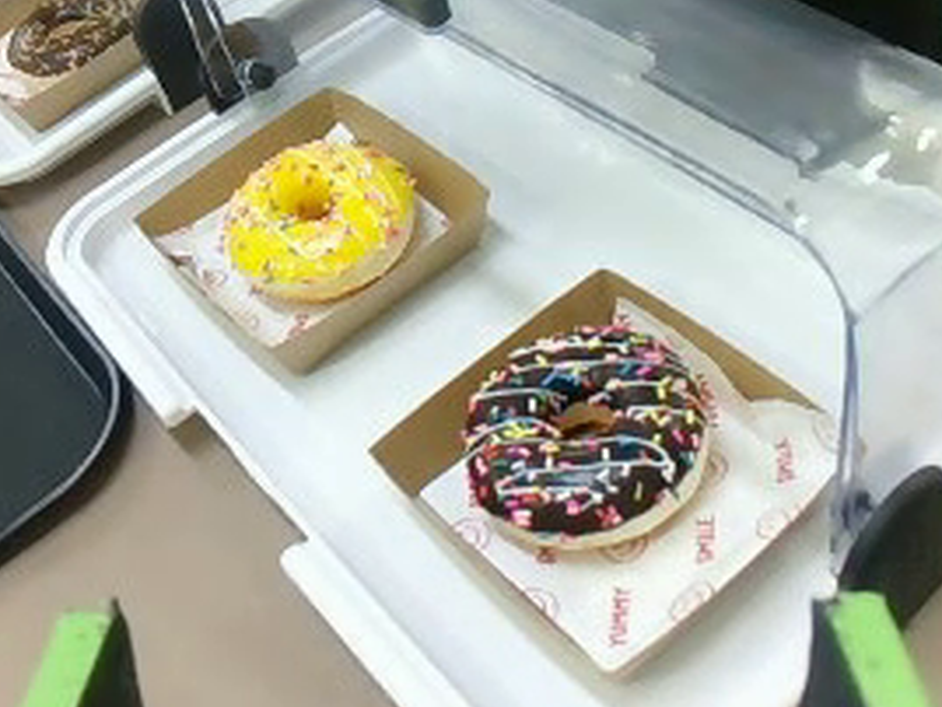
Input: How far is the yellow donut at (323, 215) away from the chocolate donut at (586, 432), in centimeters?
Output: about 20 centimeters
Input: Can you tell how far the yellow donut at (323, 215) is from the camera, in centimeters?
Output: about 60 centimeters
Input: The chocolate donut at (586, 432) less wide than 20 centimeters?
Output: yes
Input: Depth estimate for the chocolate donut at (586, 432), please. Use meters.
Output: about 0.46 meters
